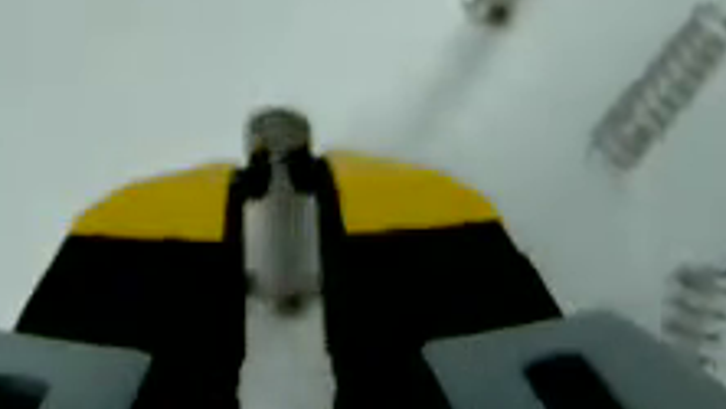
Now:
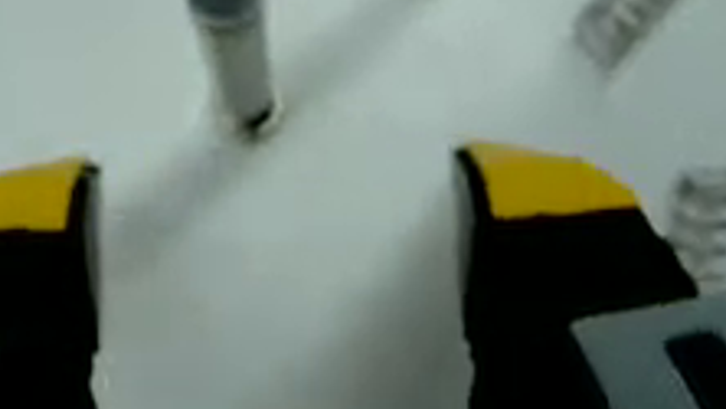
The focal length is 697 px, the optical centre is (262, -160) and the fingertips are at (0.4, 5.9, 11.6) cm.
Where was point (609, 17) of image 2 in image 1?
[630, 124]
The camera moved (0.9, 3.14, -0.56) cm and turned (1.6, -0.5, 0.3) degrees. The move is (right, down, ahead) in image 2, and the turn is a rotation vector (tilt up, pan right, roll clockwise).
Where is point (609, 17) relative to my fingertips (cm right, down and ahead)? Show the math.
In image 1: (630, 124)
Lens distortion: too large to triangulate
Estimated depth ~ 14.7 cm
Right of the camera ~ 8.2 cm
Down from the camera ~ 4.2 cm
Offset = (right, down, depth) - fingertips = (8.2, 4.2, 14.7) - (0.4, 5.9, 11.6) = (7.8, -1.7, 3.1) cm
Would closing now pinch that exact spot? no
